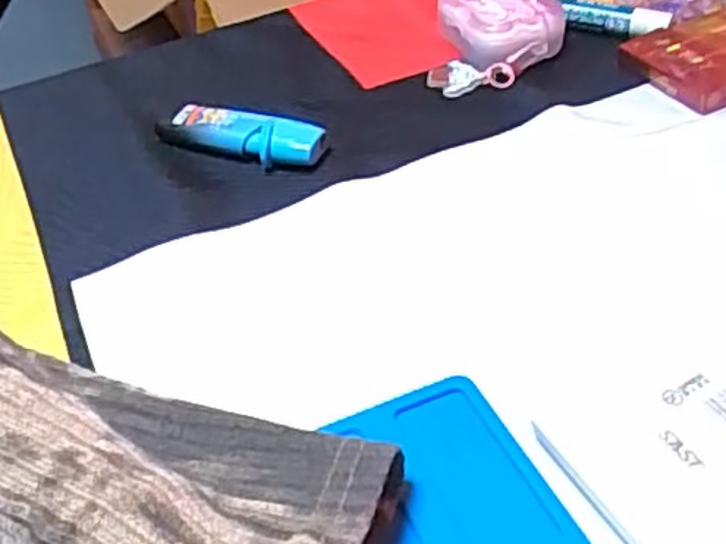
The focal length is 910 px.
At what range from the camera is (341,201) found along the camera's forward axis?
1.298ft

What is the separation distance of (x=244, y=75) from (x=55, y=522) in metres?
0.299

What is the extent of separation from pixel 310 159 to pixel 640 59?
17.0 centimetres

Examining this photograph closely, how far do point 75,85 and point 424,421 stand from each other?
0.294 meters

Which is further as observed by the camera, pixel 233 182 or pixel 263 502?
pixel 233 182

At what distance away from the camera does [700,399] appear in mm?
287

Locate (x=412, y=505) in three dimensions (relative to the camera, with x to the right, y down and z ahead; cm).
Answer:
(1.4, 6.8, 27.7)

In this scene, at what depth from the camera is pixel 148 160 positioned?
1.378ft

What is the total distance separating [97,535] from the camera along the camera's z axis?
0.215 m

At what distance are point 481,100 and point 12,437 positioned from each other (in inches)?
11.32

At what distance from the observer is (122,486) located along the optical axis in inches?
8.75

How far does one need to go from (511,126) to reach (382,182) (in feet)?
0.227

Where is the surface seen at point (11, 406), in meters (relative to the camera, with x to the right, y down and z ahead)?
(-0.095, 0.036, 0.242)

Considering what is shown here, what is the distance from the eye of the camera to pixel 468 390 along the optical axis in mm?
307

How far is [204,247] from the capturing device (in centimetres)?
37.9

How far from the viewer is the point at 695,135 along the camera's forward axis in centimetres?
40.2

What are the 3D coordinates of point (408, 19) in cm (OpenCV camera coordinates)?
(2.5, -14.2, 50.2)

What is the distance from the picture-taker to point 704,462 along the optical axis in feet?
0.895

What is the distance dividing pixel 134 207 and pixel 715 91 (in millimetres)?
268
